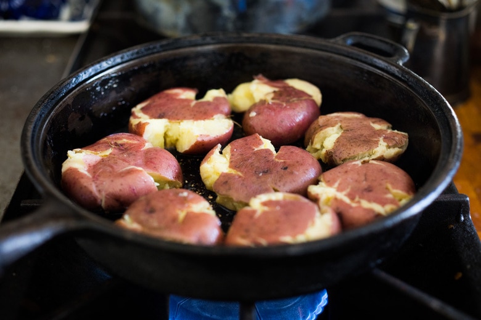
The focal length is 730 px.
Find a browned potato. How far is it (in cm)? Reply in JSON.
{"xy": [256, 170], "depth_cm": 45.9}
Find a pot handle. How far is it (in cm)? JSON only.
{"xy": [375, 46], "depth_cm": 53.0}
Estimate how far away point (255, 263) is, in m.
0.363
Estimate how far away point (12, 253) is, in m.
0.348
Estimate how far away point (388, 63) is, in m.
0.495
